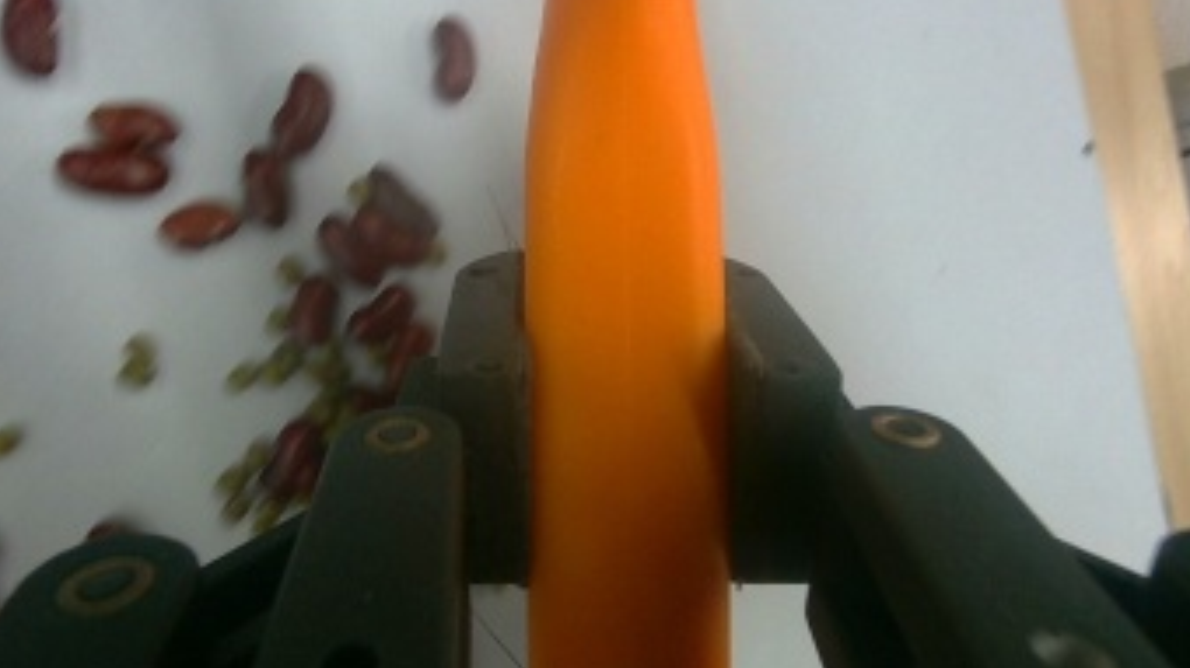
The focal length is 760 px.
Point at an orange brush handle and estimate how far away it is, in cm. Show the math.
Position in the image: (624, 253)
Edges: (526, 326), (722, 324)
Apparent size = √((722 − 526)² + (326 − 324)²) = 196 px
Actual size ≈ 1.9 cm
Depth = focal length × actual size ÷ apparent size = 760 × 1.9 ÷ 196 = 7.4 cm
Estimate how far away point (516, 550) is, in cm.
7.1
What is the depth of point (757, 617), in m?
0.195
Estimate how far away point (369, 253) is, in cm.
15.3
